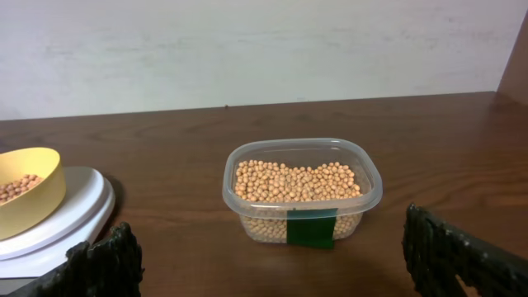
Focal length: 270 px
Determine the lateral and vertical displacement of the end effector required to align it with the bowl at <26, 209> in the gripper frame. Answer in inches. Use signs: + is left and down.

[9.1, 3.7]

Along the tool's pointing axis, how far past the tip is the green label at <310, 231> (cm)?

13.4

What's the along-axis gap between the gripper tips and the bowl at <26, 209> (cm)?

13.8

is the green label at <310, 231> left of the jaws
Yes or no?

no

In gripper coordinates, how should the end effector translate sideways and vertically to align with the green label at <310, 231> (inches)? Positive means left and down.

[-1.9, 4.5]

